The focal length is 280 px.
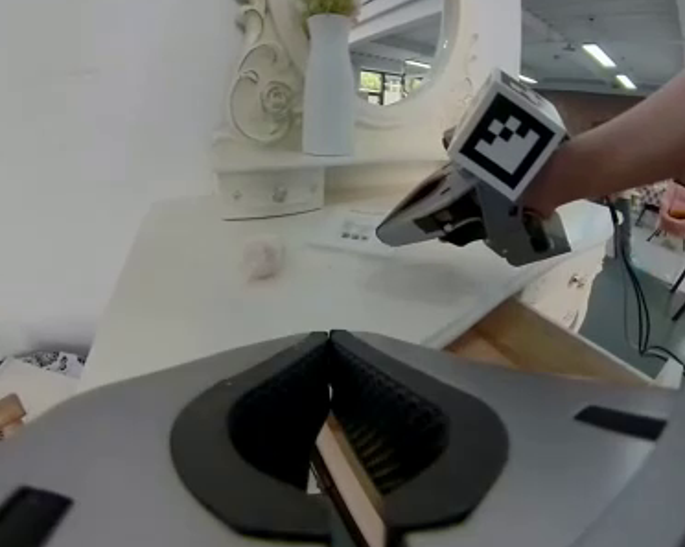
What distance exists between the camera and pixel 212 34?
0.332 meters

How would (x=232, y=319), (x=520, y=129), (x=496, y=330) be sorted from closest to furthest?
(x=520, y=129)
(x=232, y=319)
(x=496, y=330)

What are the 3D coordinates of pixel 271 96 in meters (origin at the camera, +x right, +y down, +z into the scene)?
(-0.126, -0.308, 0.413)

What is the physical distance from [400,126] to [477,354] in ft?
1.633

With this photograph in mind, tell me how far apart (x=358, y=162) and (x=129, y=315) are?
1.316 feet

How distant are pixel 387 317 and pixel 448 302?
6.4 cm

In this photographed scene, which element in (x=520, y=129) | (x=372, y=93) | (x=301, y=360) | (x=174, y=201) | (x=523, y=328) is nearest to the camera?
(x=301, y=360)

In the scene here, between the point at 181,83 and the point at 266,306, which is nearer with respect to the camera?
the point at 266,306

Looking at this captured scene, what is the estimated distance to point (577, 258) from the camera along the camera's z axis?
1.388 ft

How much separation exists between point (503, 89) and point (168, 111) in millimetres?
504

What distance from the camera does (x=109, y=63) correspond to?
0.287 m

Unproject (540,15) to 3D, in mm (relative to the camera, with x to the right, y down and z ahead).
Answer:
(2705, -3136, 2161)

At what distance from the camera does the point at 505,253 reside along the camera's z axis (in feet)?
0.781

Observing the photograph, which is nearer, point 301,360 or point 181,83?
point 301,360

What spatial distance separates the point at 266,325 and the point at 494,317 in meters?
0.329

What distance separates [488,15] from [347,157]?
26.79 inches

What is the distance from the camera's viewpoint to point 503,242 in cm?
22.8

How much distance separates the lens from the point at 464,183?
0.690 ft

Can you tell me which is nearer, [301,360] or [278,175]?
[301,360]

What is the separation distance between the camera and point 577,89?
12.617ft

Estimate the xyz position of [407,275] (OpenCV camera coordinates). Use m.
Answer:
(0.071, 0.003, 0.304)

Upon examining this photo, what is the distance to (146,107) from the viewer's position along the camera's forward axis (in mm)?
357

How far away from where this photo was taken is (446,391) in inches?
2.98
